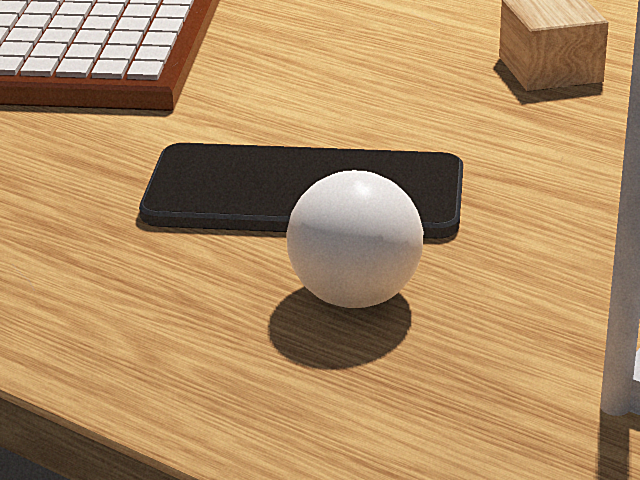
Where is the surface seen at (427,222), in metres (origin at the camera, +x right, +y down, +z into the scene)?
(0.048, -0.008, 0.705)

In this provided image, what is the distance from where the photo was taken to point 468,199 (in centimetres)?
73.8

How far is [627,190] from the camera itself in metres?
0.547

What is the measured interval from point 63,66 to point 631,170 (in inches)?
15.09

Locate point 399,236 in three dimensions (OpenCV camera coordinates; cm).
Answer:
(3.2, -0.1, 63.2)

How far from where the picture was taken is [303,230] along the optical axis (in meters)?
0.635

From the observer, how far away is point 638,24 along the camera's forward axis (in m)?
0.518

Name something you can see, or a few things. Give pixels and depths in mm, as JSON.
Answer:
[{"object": "phone", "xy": [281, 179], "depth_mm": 741}, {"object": "block", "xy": [553, 42], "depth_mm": 824}]

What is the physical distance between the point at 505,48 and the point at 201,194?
8.63 inches

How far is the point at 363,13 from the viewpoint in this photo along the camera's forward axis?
36.60 inches

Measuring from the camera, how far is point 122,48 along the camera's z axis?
0.851 meters

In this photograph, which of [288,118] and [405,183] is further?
[288,118]

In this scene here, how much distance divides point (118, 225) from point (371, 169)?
0.401 feet

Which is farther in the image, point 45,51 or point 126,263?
point 45,51

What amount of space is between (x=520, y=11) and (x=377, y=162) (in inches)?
5.61

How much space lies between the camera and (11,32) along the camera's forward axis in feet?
2.859

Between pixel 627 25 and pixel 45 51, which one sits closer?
pixel 45 51

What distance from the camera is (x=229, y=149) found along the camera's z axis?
767 millimetres
